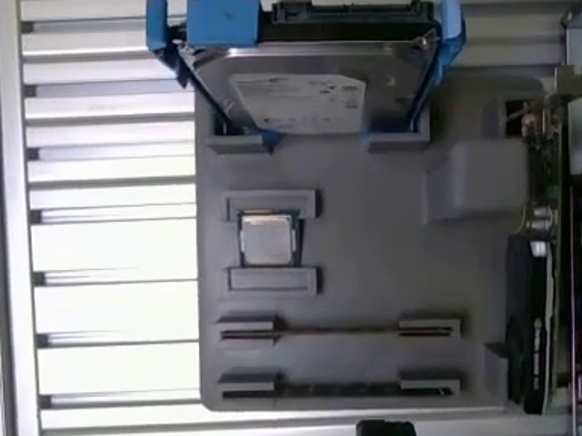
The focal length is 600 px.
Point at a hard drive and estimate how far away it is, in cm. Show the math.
Pixel: (291, 68)
Edge pixels: (168, 65), (444, 72)
Span in pixels = √((444 − 168)² + (72 − 65)²) = 276 px
Actual span ≈ 11.3 cm
Distance from the camera = focal length × actual span / span in pixels = 600 × 11.3 / 276 = 24.6 cm
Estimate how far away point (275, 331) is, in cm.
35.2
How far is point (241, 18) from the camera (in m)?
0.215
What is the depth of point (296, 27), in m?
0.220
